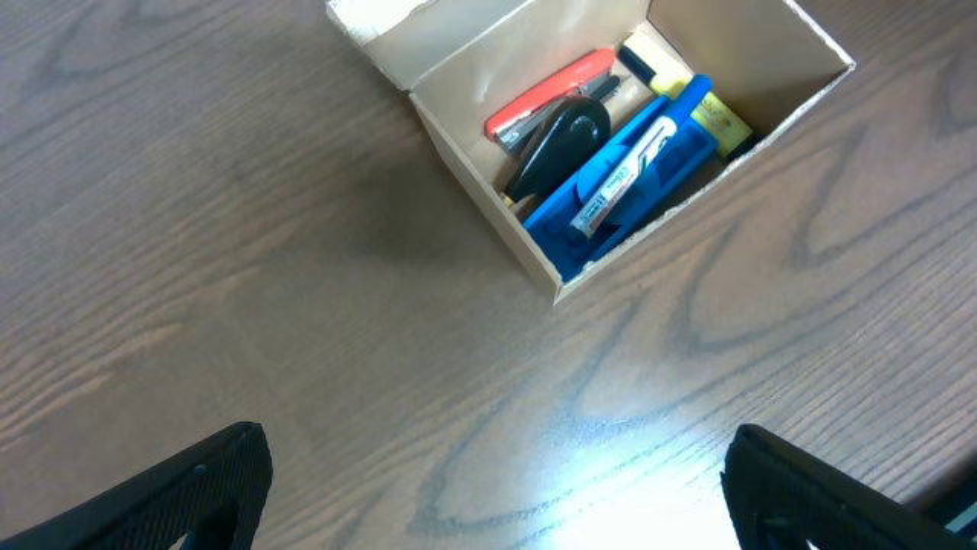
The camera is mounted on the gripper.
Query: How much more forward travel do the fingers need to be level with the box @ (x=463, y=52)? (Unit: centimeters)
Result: Close to 22.3 centimeters.
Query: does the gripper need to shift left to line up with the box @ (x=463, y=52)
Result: yes
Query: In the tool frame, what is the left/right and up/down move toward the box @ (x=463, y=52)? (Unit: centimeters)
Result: Shift 1.6 centimeters left and 6.3 centimeters up.
